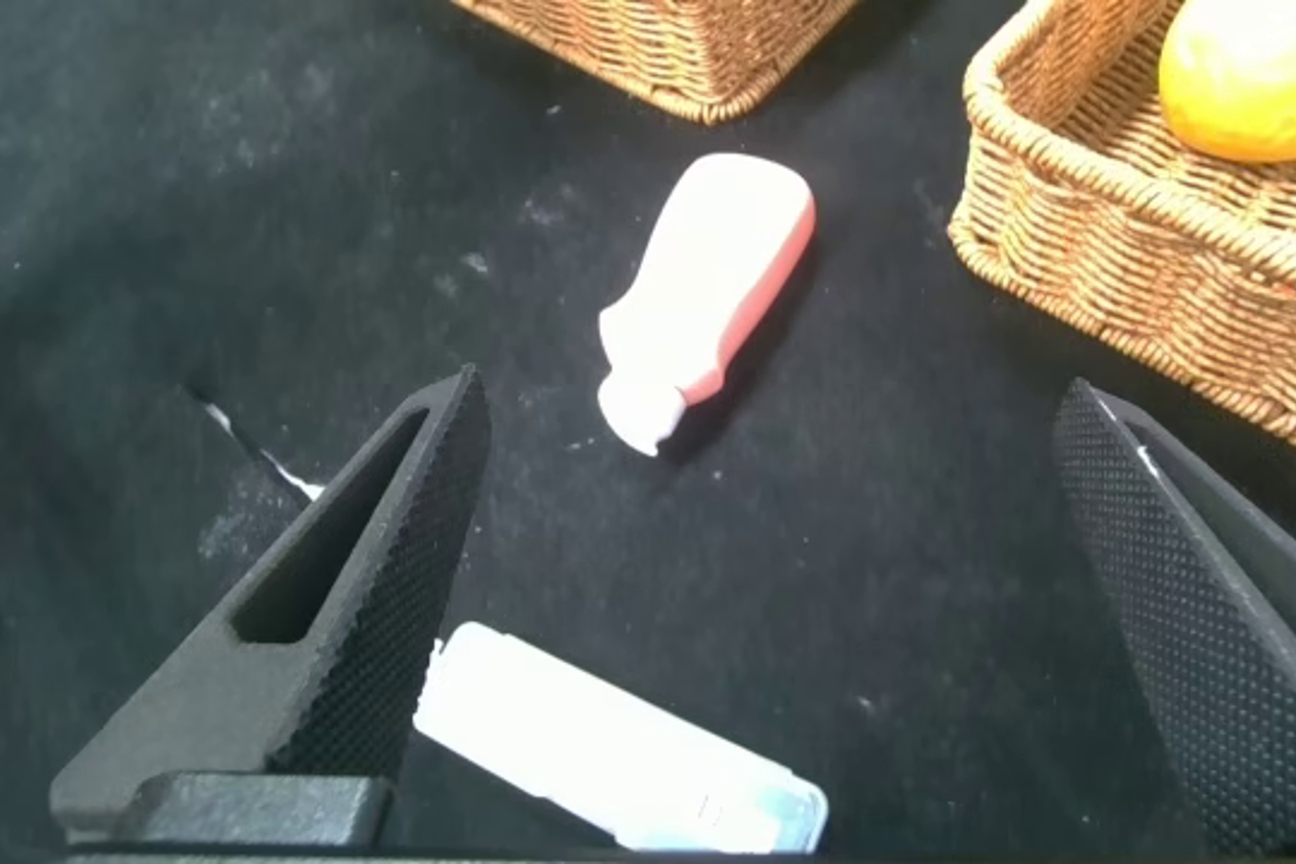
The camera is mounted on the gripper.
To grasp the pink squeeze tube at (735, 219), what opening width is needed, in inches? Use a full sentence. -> Measured across, the pink squeeze tube at (735, 219) comes to 1.8 in.
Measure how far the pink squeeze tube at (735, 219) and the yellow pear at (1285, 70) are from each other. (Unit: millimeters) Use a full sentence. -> The vector from the pink squeeze tube at (735, 219) to the yellow pear at (1285, 70) has a length of 174 mm.
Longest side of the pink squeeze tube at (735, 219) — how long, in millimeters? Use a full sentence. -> In real life, the pink squeeze tube at (735, 219) is about 113 mm long.
